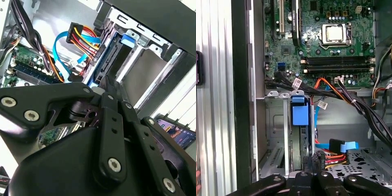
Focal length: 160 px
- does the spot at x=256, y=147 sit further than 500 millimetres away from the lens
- no
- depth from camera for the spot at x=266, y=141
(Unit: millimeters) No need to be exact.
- approximately 370 millimetres
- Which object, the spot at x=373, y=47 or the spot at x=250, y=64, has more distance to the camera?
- the spot at x=373, y=47
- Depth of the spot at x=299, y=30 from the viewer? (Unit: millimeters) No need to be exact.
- approximately 298 millimetres
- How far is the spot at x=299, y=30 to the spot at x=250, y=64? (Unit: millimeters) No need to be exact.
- approximately 135 millimetres
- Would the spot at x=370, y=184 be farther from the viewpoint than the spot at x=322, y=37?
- no
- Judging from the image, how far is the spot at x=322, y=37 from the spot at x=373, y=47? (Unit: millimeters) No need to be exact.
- approximately 117 millimetres
